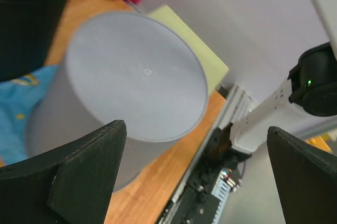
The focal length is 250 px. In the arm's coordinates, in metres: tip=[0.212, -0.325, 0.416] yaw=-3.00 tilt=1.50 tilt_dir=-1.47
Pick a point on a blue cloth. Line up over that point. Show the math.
Blue cloth: at (14, 103)
Spot straight below the gripper: (125, 181)
Offset right in the image ≈ -0.164 m
Offset up in the image ≈ 0.170 m
Image right, in the arm's axes = (cos(yaw), sin(yaw)) = (cos(-3.00), sin(-3.00)) = (-0.990, -0.141)
Image up, in the arm's axes = (-sin(yaw), cos(yaw)) = (0.141, -0.990)
Move = offset right × image right + offset up × image up = -0.164 × (-0.990, -0.141) + 0.170 × (0.141, -0.990) = (0.186, -0.145) m
New position = tip + move = (0.212, -0.325) + (0.186, -0.145) = (0.398, -0.470) m
Distance to move = √(0.186² + (-0.145)²) = 0.236 m
Lined up to begin with (within 0.02 m)? 0.236 ≥ 0.02, so no
